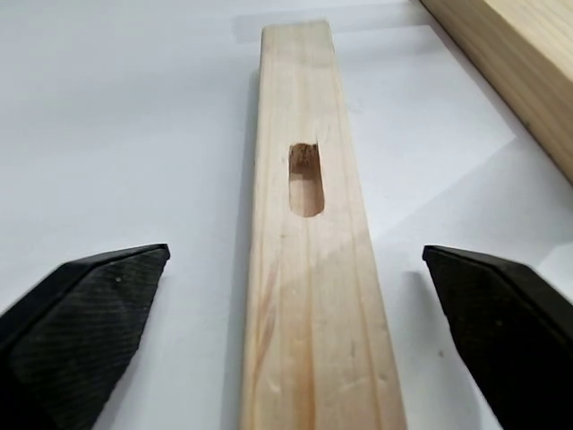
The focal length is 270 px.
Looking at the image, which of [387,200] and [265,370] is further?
[387,200]

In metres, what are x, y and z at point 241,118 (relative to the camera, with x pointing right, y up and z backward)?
(-0.027, 0.062, -0.144)

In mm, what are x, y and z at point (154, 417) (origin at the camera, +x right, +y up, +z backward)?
(-41, -54, -81)

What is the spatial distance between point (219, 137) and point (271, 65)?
42mm

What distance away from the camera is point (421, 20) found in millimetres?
199

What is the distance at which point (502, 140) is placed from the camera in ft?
0.46

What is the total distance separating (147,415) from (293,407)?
4.9 cm

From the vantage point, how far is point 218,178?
12.5 centimetres

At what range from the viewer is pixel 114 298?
69mm

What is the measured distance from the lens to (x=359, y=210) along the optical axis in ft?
0.29

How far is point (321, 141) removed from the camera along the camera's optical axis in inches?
3.99

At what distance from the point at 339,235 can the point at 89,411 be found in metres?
0.08

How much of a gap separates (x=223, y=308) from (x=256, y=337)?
2.9 cm

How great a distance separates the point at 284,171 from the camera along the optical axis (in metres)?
0.10

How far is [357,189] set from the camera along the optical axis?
0.09 metres

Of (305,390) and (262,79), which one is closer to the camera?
(305,390)

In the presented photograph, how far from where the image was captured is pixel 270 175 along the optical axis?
97 mm

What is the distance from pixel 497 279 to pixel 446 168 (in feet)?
0.28

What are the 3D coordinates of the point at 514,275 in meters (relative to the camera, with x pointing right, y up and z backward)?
(0.050, -0.009, -0.061)

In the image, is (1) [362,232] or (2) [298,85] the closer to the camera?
(1) [362,232]
